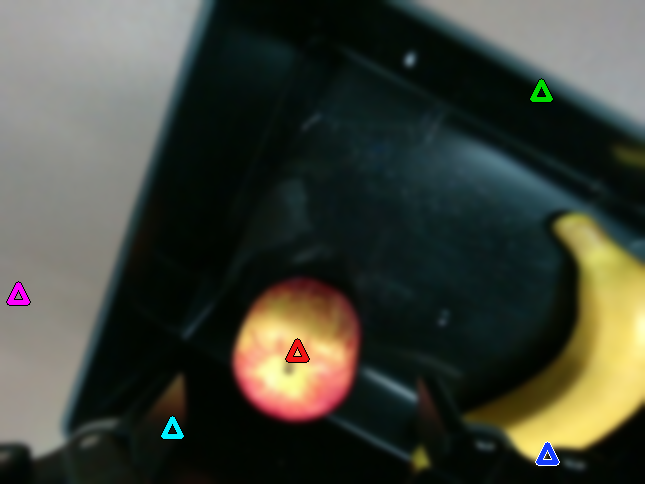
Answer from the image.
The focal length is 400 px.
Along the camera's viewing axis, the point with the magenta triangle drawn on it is 30.6 centimeters out.
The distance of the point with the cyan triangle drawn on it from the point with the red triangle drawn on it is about 7.1 centimeters.
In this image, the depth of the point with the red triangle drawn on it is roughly 19.7 centimeters.
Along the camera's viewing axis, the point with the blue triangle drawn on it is 10.0 centimeters out.
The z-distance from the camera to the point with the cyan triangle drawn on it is 14.0 centimeters.
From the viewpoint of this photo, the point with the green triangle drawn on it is 12.5 centimeters away.
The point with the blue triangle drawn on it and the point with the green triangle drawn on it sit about 10.6 centimeters from each other.
